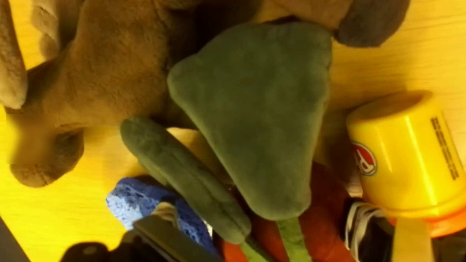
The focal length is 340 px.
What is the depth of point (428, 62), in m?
0.16
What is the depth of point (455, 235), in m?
0.15
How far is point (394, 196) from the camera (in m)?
0.15
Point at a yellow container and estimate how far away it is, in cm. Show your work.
Pixel: (418, 184)
Edges: (377, 100), (443, 234)
Apparent size = sqrt((443 - 377)**2 + (234 - 100)**2) = 149 px
Actual size ~ 6.7 cm
Depth = focal length * actual size / apparent size = 340 * 6.7 / 149 = 15.3 cm
